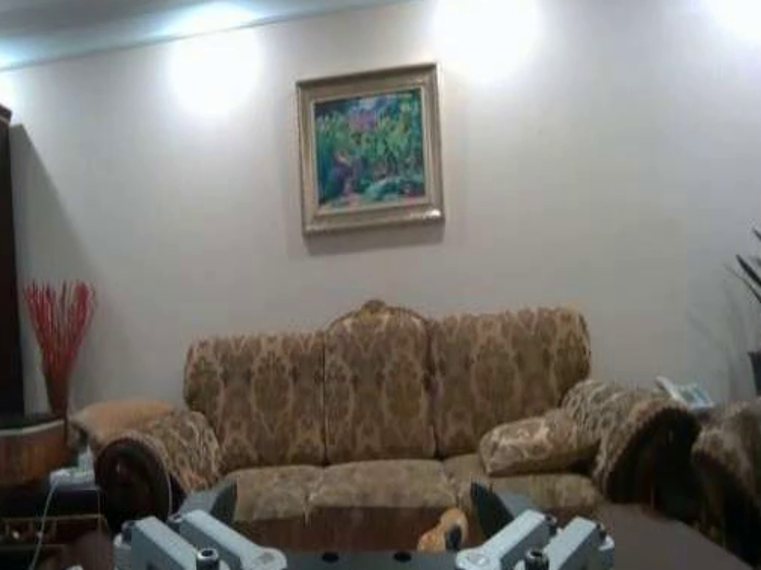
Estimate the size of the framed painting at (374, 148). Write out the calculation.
Actual span ≈ 77.8 cm
Endpoints: (301, 152), (440, 146)
Span in pixels = √((440 - 301)² + (152 - 146)²) = 139 px
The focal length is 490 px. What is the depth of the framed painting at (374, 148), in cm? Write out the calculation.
Depth = focal length × actual span / span in pixels = 490 × 77.8 / 139 = 274.3 cm
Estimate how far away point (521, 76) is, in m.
2.669
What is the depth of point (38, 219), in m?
3.006
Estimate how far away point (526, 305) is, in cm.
267.6
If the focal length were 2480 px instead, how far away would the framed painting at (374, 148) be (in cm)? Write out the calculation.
Depth = focal length × actual span / span in pixels = 2480 × 77.8 / 139 = 1388.1 cm
